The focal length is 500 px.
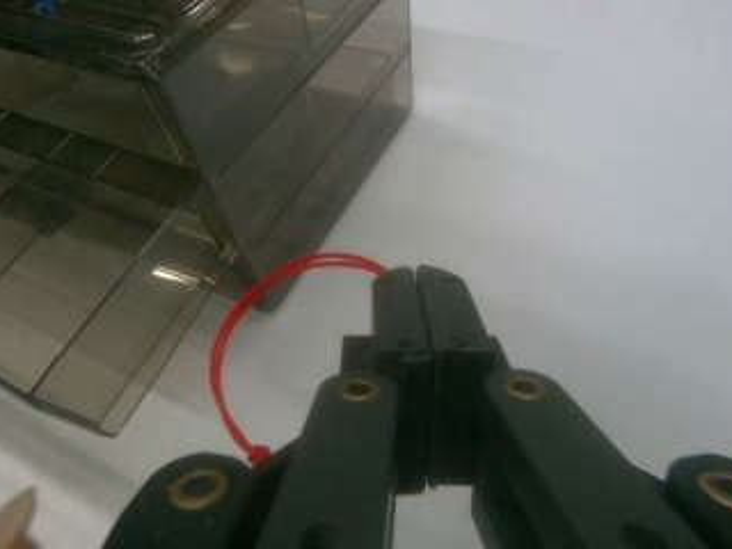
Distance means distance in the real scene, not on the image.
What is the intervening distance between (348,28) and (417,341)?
0.13 meters

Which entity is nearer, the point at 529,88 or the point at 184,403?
the point at 184,403

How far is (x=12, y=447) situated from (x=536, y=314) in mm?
192

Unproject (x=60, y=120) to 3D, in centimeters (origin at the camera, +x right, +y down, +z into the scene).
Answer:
(-9.3, -4.7, 15.0)

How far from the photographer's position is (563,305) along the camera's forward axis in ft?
0.60

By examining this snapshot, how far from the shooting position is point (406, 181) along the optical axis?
225 mm

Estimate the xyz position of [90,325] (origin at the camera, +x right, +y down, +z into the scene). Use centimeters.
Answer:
(-6.8, 1.3, 12.3)

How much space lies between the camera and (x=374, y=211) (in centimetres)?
21.7

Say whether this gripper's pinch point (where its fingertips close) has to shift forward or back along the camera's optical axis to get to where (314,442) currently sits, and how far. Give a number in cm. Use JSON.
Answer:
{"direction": "back", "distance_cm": 5.2}

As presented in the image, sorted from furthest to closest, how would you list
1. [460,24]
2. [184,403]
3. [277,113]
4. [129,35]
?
1. [460,24]
2. [184,403]
3. [277,113]
4. [129,35]

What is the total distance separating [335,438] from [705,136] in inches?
9.48

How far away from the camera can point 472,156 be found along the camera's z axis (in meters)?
0.23

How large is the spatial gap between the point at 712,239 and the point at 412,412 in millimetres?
174

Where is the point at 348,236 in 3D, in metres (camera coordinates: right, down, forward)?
(-0.007, -0.016, 0.210)

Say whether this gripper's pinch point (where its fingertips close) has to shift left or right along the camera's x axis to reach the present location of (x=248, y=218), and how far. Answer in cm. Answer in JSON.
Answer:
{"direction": "left", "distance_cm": 4.7}

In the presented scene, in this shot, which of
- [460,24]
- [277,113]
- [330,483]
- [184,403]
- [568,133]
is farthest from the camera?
[460,24]

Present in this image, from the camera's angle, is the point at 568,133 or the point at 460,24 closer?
the point at 568,133

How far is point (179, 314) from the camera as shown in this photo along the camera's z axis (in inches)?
5.88

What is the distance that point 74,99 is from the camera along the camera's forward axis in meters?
0.14

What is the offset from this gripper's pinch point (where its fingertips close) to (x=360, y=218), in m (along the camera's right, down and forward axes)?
(-0.012, -0.031, 0.103)

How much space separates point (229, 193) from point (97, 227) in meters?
0.12

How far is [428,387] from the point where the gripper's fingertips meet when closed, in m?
0.03

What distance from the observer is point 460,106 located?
0.25 meters

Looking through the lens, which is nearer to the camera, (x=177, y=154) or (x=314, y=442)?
(x=314, y=442)

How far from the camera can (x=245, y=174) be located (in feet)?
0.48

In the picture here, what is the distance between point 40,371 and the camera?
0.19 metres
